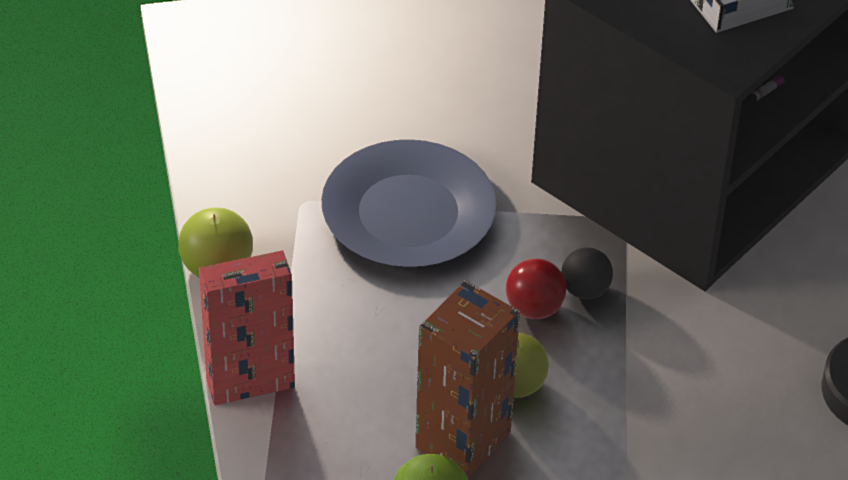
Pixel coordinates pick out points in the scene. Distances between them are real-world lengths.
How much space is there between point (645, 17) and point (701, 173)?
0.177 meters

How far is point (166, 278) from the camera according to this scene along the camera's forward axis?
3.886 m

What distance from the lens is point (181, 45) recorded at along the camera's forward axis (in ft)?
9.881

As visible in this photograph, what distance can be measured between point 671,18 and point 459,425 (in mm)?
489

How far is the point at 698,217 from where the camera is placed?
2.692m

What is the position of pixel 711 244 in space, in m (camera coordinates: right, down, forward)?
(0.313, 0.005, 2.703)

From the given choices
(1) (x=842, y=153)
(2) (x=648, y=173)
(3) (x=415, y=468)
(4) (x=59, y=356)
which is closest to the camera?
(3) (x=415, y=468)

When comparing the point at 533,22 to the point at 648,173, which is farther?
the point at 533,22

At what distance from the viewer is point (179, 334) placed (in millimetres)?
3809

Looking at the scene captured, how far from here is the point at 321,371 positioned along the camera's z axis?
2670mm

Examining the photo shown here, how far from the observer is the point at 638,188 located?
2.736m

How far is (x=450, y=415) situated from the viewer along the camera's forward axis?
8.273ft

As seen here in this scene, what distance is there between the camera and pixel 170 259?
3913 mm

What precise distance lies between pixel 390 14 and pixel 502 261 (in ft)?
1.404

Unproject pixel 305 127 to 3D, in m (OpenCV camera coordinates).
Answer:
(-0.140, -0.132, 2.921)

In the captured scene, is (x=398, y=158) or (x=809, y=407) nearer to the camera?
(x=809, y=407)

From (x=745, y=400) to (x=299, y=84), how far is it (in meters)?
0.686
